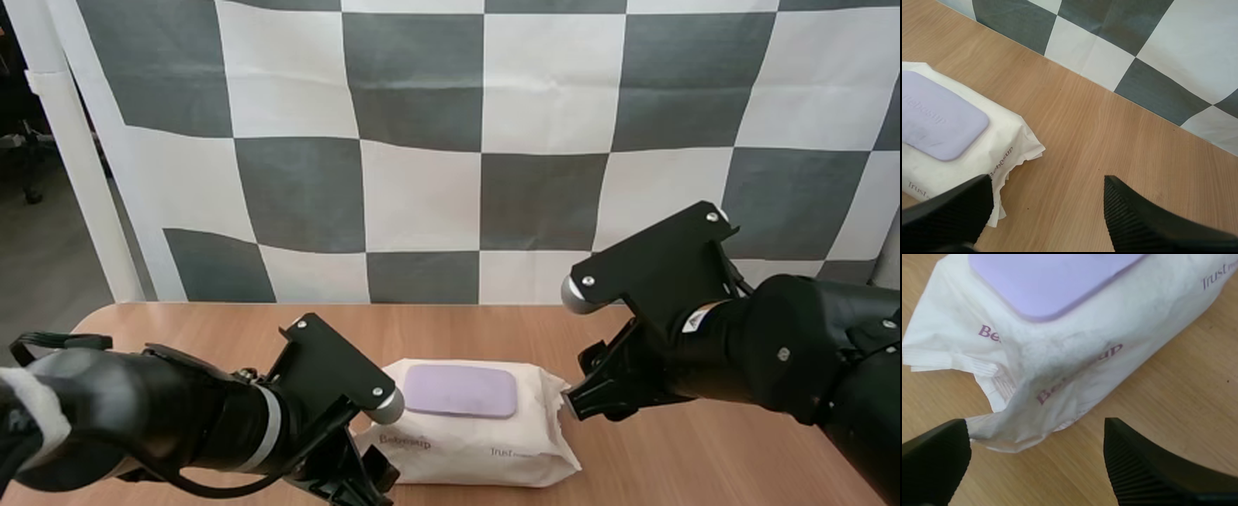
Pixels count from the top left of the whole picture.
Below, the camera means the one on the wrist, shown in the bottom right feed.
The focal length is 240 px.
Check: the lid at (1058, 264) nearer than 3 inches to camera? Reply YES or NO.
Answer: NO
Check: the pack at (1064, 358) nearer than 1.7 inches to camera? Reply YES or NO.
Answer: NO
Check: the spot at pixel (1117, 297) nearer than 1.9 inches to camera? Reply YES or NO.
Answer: NO
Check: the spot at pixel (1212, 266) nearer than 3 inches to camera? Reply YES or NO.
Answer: NO
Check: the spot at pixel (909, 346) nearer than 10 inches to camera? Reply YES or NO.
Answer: YES
